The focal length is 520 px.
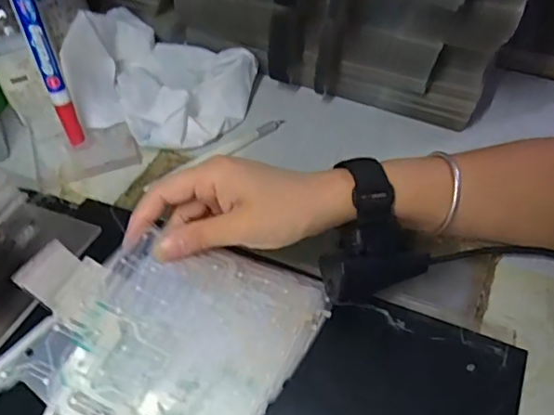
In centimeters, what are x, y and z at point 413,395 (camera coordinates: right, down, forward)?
(8.6, 11.8, 31.5)

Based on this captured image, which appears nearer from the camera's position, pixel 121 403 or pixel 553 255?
pixel 121 403

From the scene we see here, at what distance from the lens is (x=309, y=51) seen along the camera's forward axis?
1.643ft

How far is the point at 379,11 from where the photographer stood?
16.80 inches

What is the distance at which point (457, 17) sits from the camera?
39.5 cm

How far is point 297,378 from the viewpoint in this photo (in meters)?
0.32

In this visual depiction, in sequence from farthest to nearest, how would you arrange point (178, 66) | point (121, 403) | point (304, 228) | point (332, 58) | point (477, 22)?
point (178, 66)
point (332, 58)
point (477, 22)
point (304, 228)
point (121, 403)

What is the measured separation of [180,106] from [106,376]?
25.6 centimetres

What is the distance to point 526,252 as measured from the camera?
1.223ft

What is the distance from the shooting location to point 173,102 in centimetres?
48.1

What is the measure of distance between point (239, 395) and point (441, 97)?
1.047 ft

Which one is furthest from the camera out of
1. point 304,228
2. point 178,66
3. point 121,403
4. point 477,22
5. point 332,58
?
point 178,66

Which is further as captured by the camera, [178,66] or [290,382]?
[178,66]

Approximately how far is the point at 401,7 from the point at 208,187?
218mm

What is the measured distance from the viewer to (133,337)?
320 millimetres

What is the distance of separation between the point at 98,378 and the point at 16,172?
244 mm

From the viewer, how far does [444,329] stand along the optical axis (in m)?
0.34

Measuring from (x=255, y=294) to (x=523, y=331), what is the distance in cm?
18.3

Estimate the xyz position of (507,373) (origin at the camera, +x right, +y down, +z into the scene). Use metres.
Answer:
(0.146, 0.105, 0.314)

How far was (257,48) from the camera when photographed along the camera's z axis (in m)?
0.52

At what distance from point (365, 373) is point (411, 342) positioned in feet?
0.12

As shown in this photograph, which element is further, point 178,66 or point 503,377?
point 178,66

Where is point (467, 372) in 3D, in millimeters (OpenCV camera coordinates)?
(121, 105, 317)
